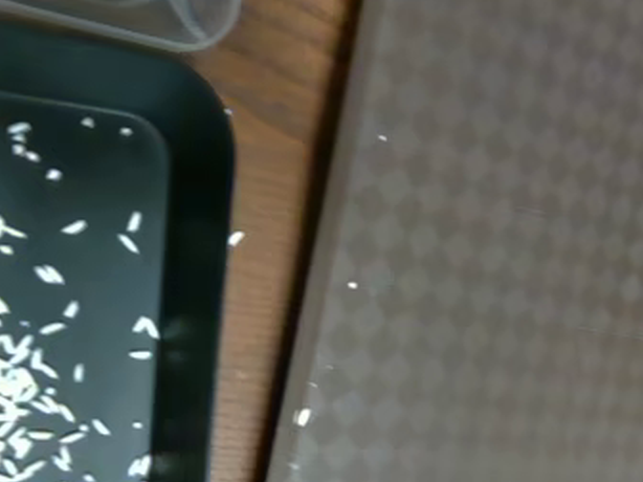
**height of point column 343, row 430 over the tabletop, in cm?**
0.0 centimetres

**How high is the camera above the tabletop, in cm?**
20.9 centimetres

